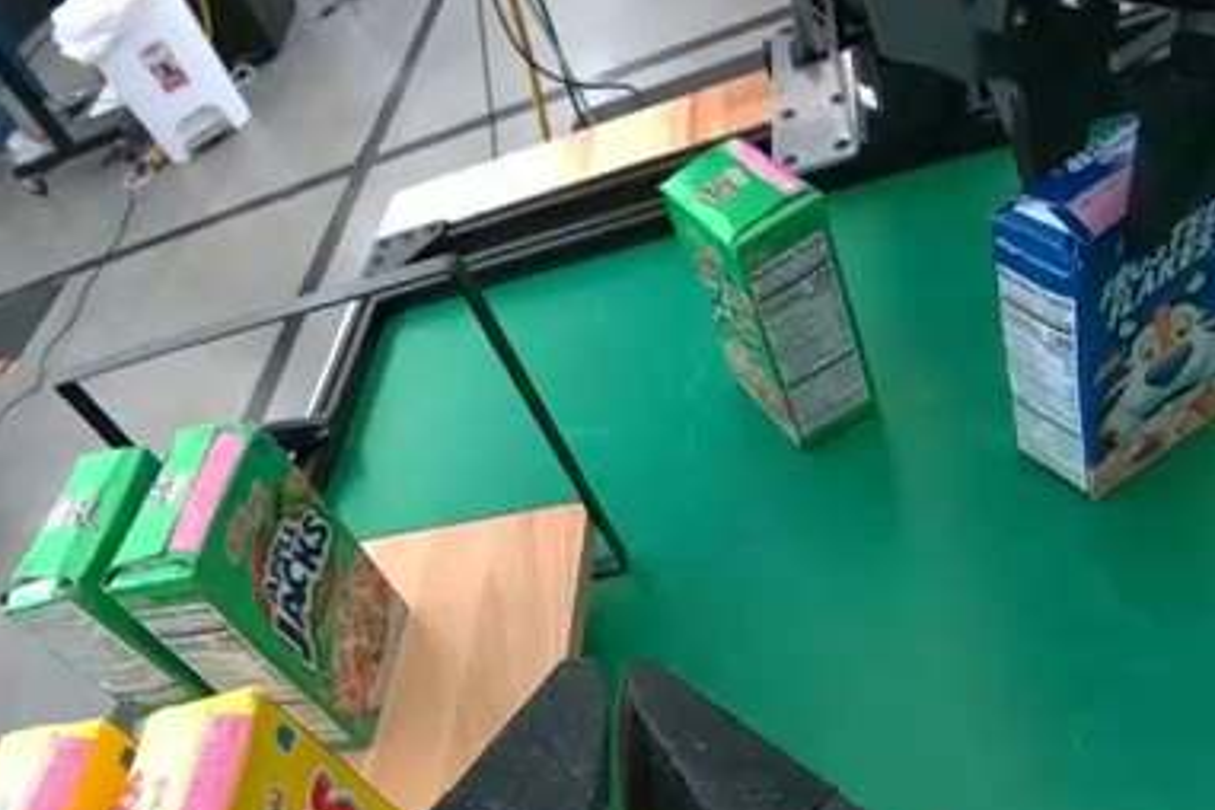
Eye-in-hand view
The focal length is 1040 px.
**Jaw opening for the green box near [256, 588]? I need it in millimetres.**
79 mm.

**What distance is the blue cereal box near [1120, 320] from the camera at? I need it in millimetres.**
342 mm.

